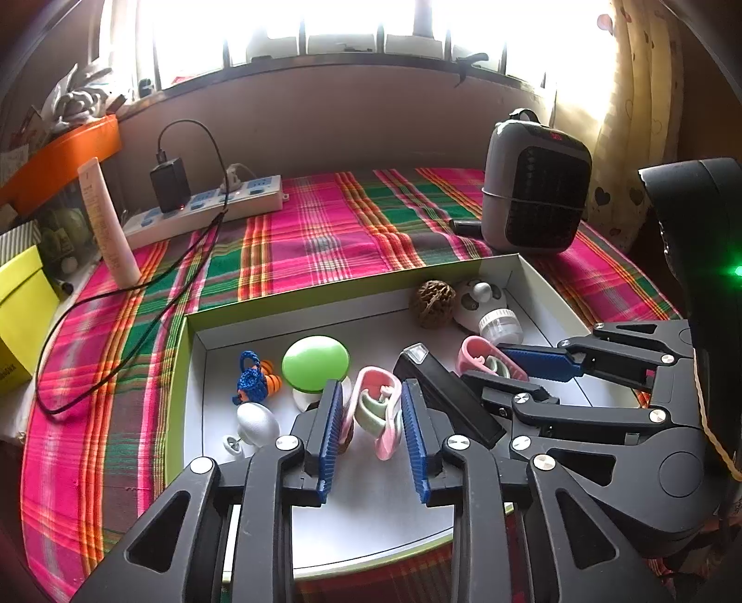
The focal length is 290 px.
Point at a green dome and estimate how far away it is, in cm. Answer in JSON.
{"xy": [316, 364], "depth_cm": 13.3}
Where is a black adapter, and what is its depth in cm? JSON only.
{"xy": [170, 183], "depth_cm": 27.2}
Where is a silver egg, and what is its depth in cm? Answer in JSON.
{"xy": [258, 422], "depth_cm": 11.8}
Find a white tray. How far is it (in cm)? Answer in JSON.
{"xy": [371, 520], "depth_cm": 10.7}
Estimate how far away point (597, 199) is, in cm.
50.8
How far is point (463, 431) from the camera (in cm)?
11.9
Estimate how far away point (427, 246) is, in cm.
25.9
